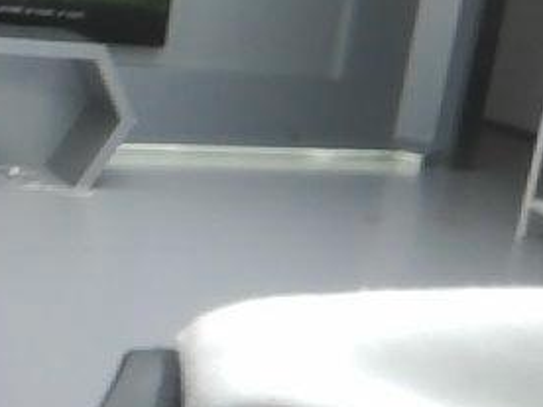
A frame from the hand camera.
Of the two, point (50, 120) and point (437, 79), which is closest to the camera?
point (50, 120)
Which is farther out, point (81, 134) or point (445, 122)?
point (445, 122)
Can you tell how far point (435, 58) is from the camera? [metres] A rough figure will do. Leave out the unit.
4.7
